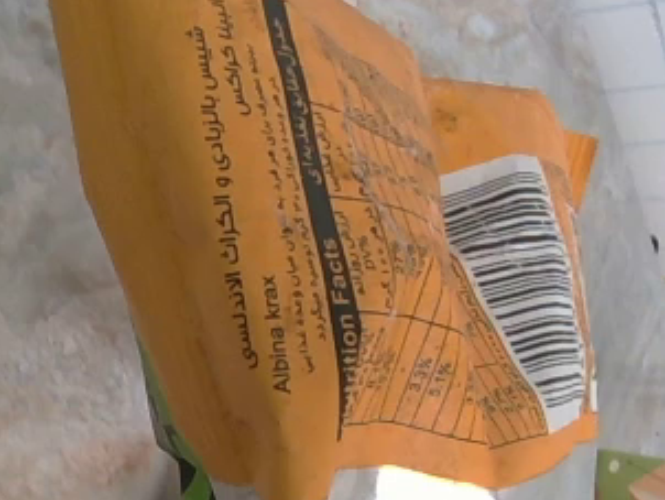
> How far does the spot at 38,3 lie from the point of view of this shot?
Approximately 24.0 centimeters
> How far away does the spot at 164,172 sit from the point where this was shot?
Approximately 8.7 centimeters
> Range to the glossy orange foil snack packet at 309,241?
Approximately 9.0 centimeters
> How far from the camera would you say the spot at 315,390 is?
Approximately 8.5 centimeters
> Who is nearer to the camera, the spot at 630,243 or the spot at 375,351?
The spot at 375,351
> Tell me the distance between the spot at 38,3 and the glossy orange foil snack packet at 309,241.
Approximately 18.1 centimeters
> Depth comparison between the spot at 104,183 and the spot at 47,448: which is farther?
The spot at 47,448
> Q: distance between the spot at 315,390 and the spot at 630,243?
Approximately 68.4 centimeters
